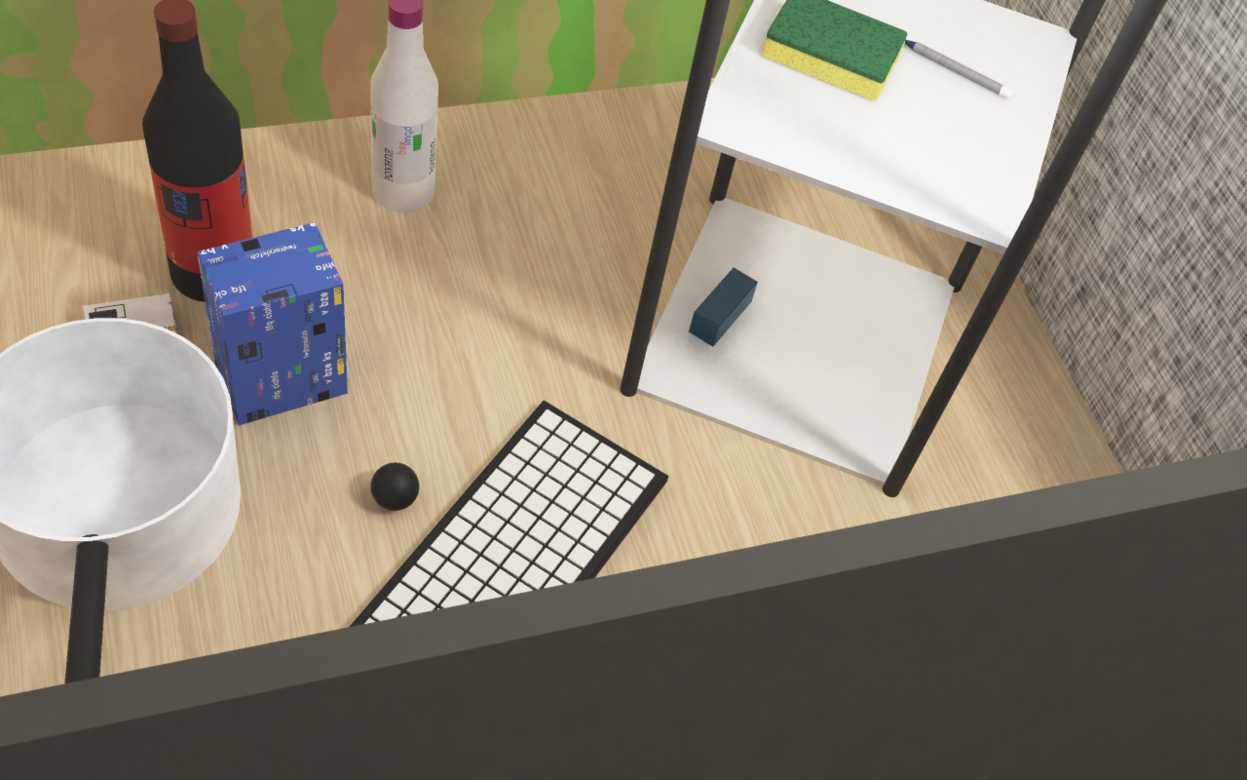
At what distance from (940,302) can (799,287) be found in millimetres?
139

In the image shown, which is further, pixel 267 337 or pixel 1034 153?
pixel 267 337

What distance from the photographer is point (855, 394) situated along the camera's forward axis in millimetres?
1344

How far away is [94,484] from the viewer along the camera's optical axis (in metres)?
1.193

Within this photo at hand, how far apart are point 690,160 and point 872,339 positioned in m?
0.379

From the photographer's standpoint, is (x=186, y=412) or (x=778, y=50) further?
(x=186, y=412)

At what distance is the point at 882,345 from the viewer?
1.381 meters

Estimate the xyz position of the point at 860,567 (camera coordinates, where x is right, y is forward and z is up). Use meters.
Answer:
(0.102, 0.634, -0.077)

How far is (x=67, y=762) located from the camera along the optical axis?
0.569 metres

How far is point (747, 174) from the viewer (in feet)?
4.914

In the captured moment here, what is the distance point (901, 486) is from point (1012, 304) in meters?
0.272

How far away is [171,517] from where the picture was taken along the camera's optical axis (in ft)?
3.502

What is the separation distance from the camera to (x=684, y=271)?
4.600 feet

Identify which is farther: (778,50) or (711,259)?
(711,259)

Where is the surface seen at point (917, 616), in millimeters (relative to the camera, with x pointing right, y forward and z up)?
(140, 702, -108)

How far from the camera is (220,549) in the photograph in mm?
1174

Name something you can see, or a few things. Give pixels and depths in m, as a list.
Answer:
- block (723, 306): 1.342 m
- pen (960, 68): 1.130 m

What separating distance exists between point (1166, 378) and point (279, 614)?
2.511ft
